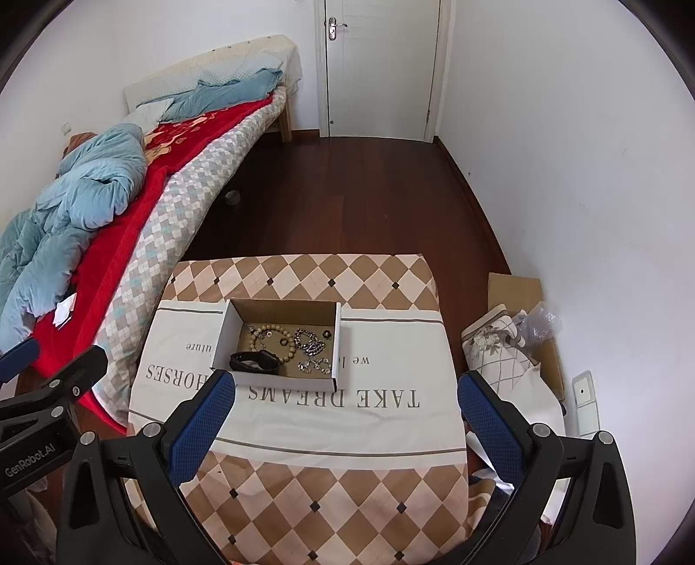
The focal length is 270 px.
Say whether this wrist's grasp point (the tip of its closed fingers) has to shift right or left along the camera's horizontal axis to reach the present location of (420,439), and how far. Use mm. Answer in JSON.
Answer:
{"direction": "right", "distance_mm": 109}

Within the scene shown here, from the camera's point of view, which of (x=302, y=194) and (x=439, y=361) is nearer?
(x=439, y=361)

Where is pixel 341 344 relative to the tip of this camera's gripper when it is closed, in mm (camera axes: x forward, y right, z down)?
(306, -8, 44)

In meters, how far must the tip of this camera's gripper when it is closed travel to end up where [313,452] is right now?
0.282

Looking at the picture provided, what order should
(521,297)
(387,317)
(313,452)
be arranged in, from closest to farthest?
(313,452) < (387,317) < (521,297)

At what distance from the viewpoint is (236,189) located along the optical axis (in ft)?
4.913

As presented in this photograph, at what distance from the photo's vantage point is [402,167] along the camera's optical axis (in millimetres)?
1633

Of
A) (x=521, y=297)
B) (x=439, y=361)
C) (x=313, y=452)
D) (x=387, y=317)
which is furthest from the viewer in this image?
(x=521, y=297)

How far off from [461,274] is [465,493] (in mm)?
974

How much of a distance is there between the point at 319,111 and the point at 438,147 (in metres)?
1.000

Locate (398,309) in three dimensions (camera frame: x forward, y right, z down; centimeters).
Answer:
(47.3, 9.5, 2.5)

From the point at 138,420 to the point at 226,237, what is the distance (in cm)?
107.2

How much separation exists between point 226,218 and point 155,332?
41.53 inches

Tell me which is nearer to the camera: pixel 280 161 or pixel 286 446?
pixel 286 446

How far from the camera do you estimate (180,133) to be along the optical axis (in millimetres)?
1077

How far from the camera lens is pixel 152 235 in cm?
57.9

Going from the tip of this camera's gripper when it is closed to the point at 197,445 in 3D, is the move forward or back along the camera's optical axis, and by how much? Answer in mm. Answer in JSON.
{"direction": "back", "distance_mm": 58}

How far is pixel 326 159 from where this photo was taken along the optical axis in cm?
169.6

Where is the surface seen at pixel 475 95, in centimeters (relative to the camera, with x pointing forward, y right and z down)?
(108.2, 74.9, -114.9)

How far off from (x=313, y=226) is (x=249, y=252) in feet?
1.097

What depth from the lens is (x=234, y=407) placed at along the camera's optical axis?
0.368 m

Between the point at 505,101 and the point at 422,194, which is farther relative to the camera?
the point at 422,194

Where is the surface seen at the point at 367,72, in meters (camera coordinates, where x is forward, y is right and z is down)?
(1.458, 0.162, -1.630)

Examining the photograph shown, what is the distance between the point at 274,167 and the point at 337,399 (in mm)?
1690

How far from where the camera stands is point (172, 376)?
1.281 ft

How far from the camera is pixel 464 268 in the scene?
3.715 feet

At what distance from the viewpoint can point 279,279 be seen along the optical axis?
20.18 inches
